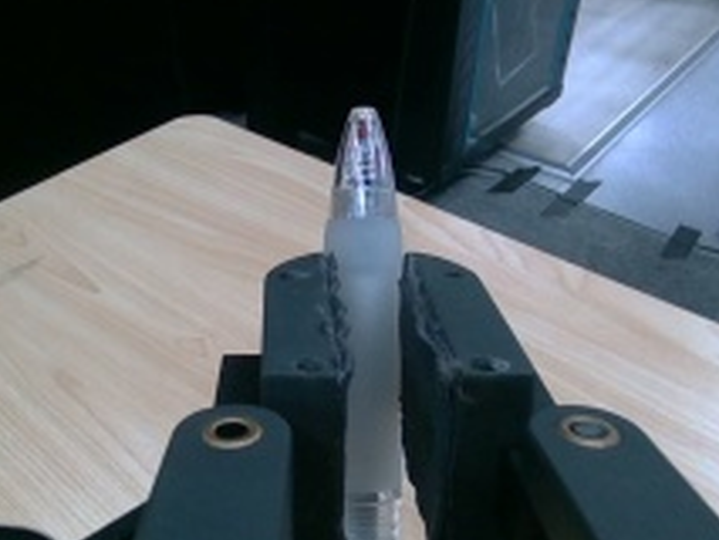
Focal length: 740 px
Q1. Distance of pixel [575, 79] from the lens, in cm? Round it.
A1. Approximately 222 cm.

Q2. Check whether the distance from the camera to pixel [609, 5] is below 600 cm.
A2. yes

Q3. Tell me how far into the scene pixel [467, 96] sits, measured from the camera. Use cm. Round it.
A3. It's about 157 cm away.

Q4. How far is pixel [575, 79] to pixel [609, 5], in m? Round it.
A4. ~0.72 m

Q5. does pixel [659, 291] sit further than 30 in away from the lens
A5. yes

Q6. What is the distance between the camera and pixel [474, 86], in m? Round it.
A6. It's about 1.58 m away.

